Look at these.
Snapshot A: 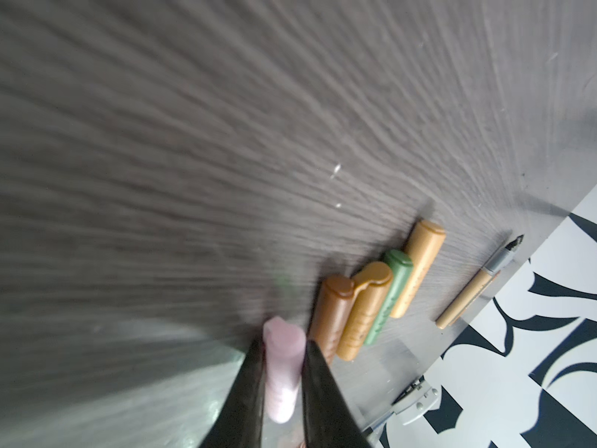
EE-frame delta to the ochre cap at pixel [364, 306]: 3.7 centimetres right, 0.5 centimetres up, 1.9 centimetres forward
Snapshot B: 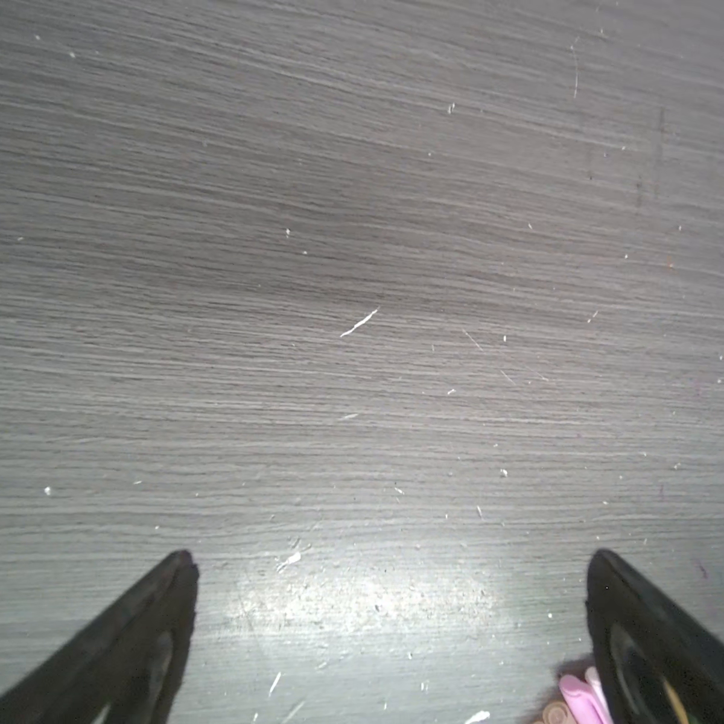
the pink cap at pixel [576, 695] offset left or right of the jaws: 10.6 centimetres right
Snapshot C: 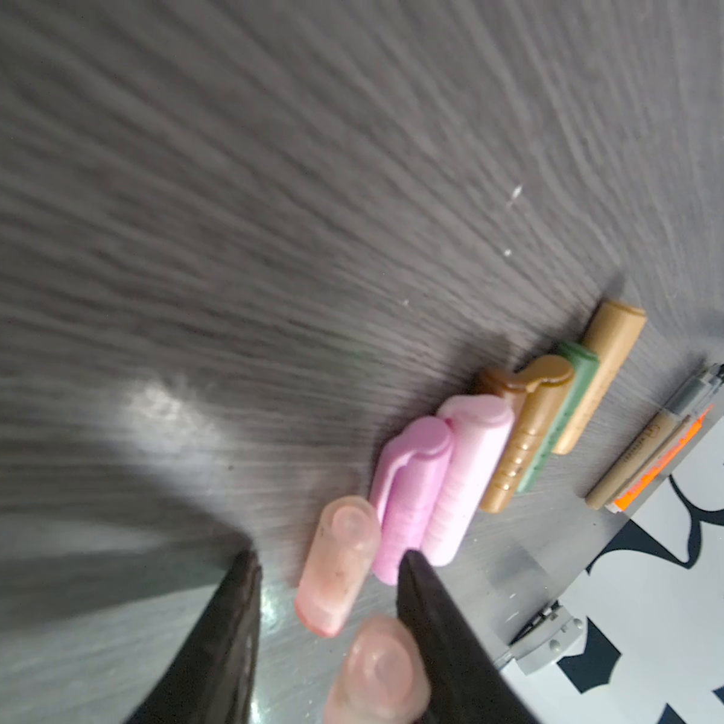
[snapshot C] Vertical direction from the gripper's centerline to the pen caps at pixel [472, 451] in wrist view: Up
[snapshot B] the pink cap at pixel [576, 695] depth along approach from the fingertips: 5.6 centimetres
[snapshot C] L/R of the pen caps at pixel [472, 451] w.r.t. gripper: Right
